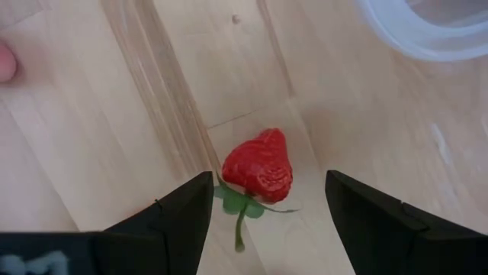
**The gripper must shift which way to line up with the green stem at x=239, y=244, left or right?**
Left

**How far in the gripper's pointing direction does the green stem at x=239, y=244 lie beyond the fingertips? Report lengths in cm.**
About 1.4 cm

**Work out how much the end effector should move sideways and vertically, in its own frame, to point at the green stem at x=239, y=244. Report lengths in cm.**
Left 1.3 cm / down 5.0 cm

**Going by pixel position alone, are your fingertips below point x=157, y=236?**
No

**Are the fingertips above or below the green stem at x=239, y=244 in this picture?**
Above

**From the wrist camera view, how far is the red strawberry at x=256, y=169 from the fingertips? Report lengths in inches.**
About 0.6 in

